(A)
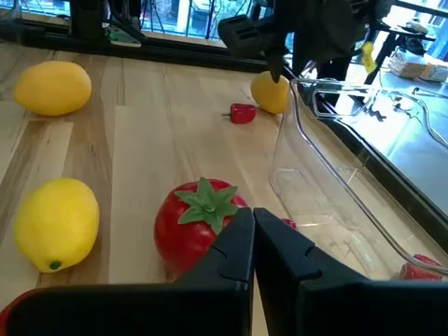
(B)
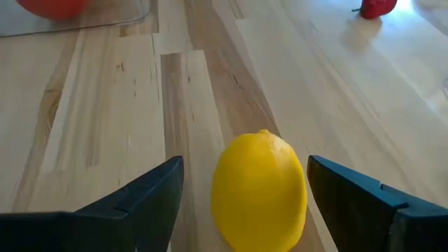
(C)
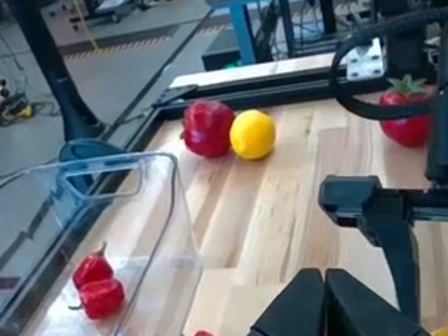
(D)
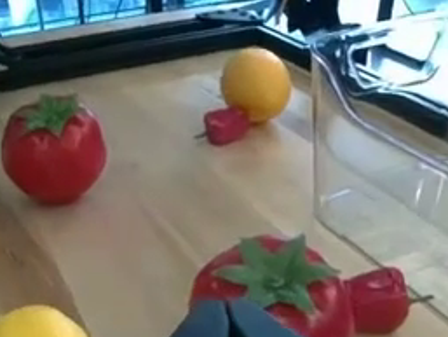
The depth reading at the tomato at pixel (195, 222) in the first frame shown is 190 mm.
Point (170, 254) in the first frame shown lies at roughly 197 mm from the camera.
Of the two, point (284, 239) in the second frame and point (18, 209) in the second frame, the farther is point (18, 209) in the second frame.
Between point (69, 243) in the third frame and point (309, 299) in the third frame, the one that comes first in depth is point (309, 299) in the third frame.
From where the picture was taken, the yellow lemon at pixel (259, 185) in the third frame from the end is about 105 mm away.
